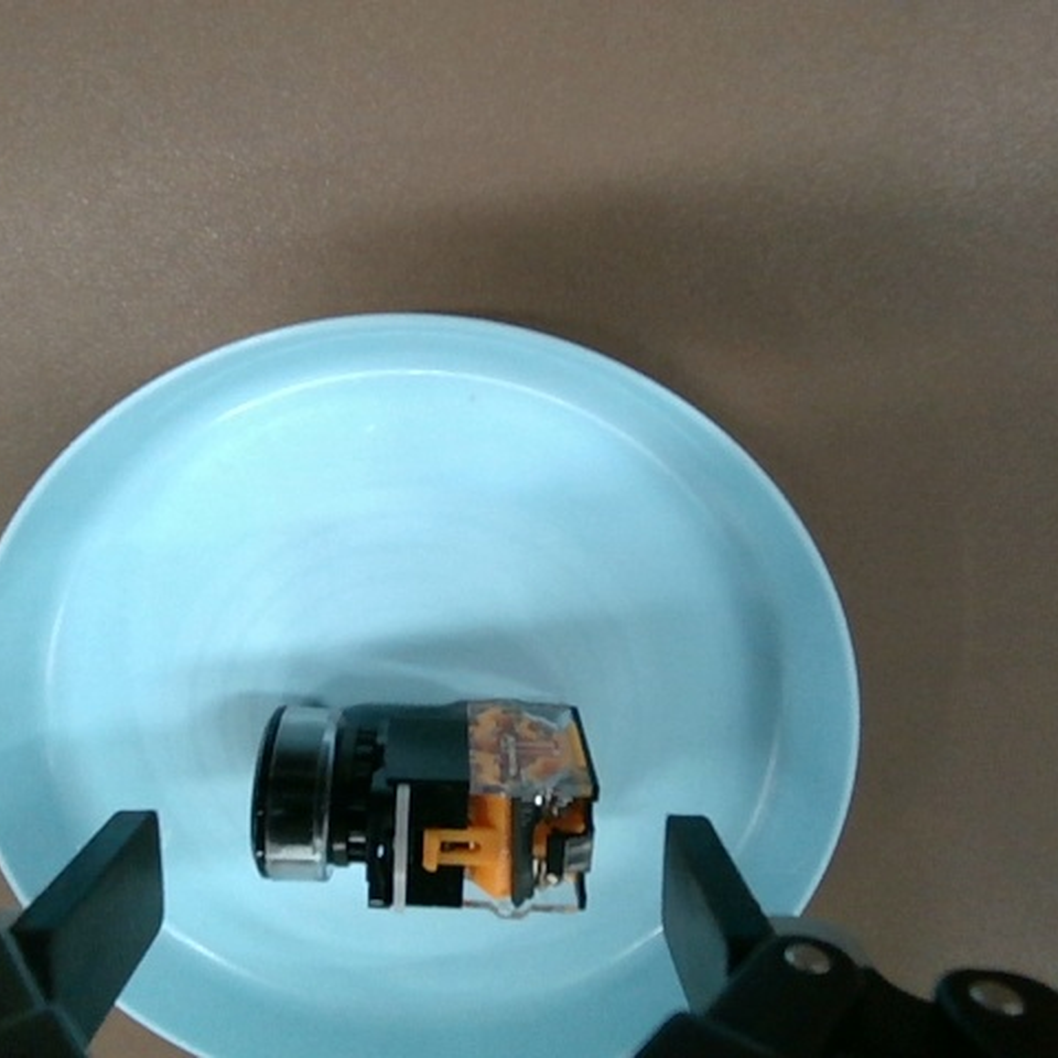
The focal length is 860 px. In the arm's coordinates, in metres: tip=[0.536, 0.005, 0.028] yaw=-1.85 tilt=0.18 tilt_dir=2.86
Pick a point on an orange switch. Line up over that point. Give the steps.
Orange switch: at (459, 805)
Spot straight below the gripper: (412, 861)
Offset right in the image ~ 0.010 m
Offset up in the image ~ 0.011 m
Image right, in the arm's axes = (cos(yaw), sin(yaw)) = (cos(-1.85), sin(-1.85)) = (-0.276, -0.961)
Image up, in the arm's axes = (-sin(yaw), cos(yaw)) = (0.961, -0.276)
Move = offset right * image right + offset up * image up = 0.010 * (-0.276, -0.961) + 0.011 * (0.961, -0.276) = (0.008, -0.013) m
New position = tip + move = (0.536, 0.005) + (0.008, -0.013) = (0.544, -0.008) m
Length of the move = sqrt(0.008**2 + (-0.013)**2) = 0.015 m
Lined up before the move (within 0.02 m)? 0.015 < 0.02, so yes
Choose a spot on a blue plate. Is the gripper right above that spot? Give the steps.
Blue plate: at (195, 508)
Spot straight below the gripper: (412, 861)
Offset right in the image ~ -0.043 m
Offset up in the image ~ 0.064 m
Image right, in the arm's axes = (cos(yaw), sin(yaw)) = (cos(-1.85), sin(-1.85)) = (-0.276, -0.961)
Image up, in the arm's axes = (-sin(yaw), cos(yaw)) = (0.961, -0.276)
Move = offset right * image right + offset up * image up = -0.043 * (-0.276, -0.961) + 0.064 * (0.961, -0.276) = (0.073, 0.024) m
New position = tip + move = (0.536, 0.005) + (0.073, 0.024) = (0.609, 0.029) m
Length of the move = sqrt(0.073**2 + 0.024**2) = 0.077 m
Lined up (within 0.02 m)? 0.077 >= 0.02, so no
